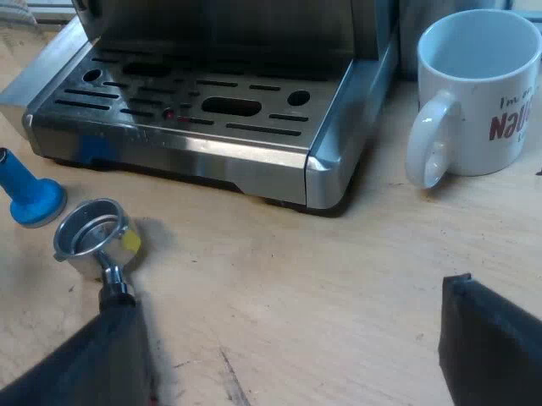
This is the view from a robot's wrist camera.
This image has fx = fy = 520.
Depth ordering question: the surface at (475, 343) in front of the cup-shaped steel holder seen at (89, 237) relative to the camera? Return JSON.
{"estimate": true}

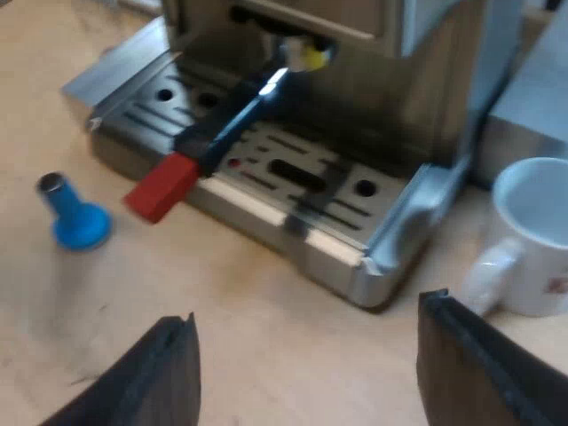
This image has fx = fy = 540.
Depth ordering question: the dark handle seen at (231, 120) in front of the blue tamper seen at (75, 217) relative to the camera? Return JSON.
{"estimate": true}

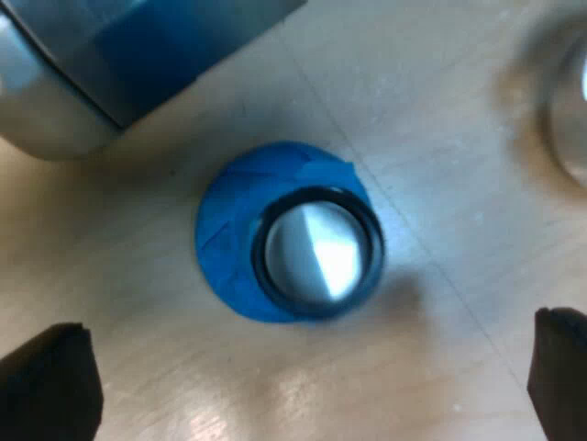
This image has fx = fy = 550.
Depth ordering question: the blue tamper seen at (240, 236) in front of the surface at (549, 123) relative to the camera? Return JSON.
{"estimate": true}

